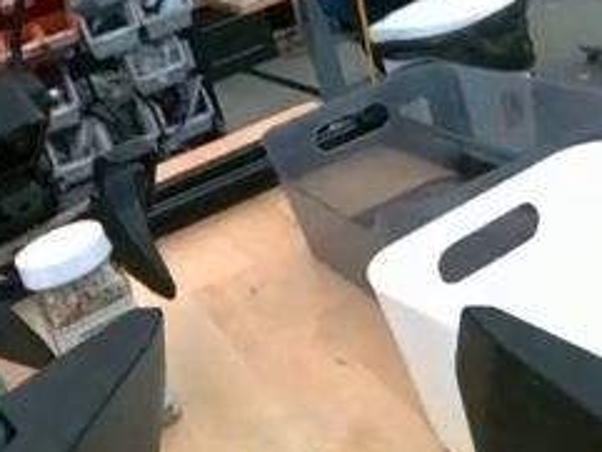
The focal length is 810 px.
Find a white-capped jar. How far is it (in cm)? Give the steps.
Location: (73, 280)
Edges: (36, 302), (113, 265)
Apparent size = sqrt((113 - 36)**2 + (302 - 265)**2) = 85 px
Real size ~ 3.9 cm
Distance from the camera = focal length * real size / apparent size = 810 * 3.9 / 85 = 37.2 cm
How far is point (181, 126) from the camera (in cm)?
231.7
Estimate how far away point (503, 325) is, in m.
0.10
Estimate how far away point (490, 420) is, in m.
0.10
